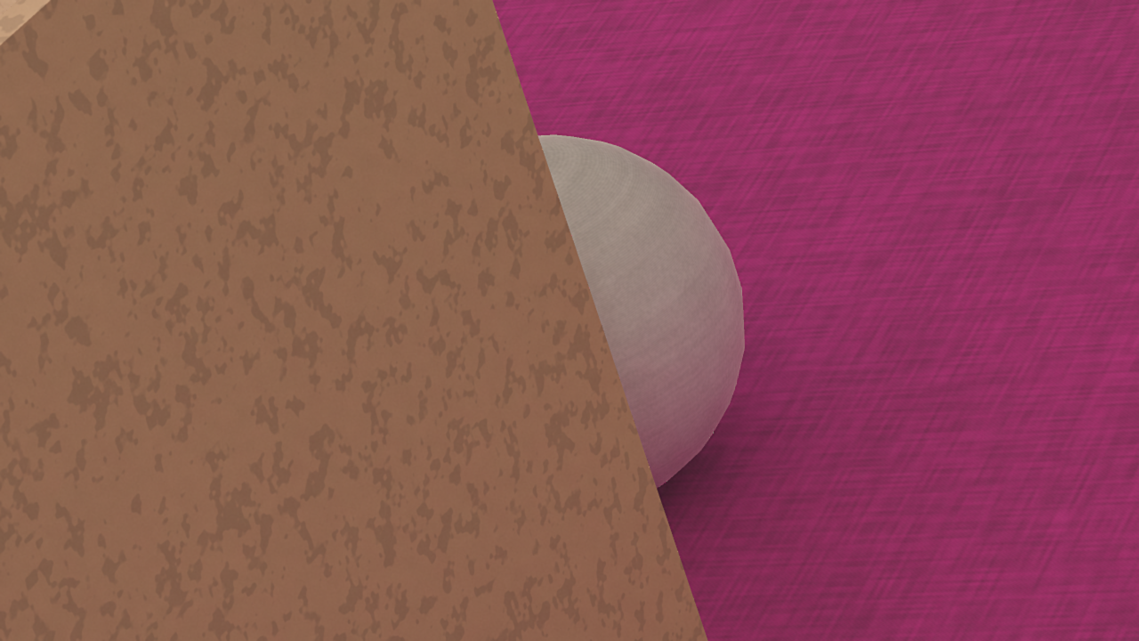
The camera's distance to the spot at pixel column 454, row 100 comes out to 0.627 meters.
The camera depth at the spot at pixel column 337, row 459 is 0.607 meters.
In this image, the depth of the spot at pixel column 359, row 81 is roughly 0.610 meters.
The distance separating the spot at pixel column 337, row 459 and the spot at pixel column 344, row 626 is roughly 0.021 meters.
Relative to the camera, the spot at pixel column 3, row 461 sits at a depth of 0.551 meters.
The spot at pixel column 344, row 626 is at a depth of 0.608 meters.
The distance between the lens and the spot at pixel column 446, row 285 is 0.626 meters.
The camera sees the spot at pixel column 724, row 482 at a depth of 0.862 meters.
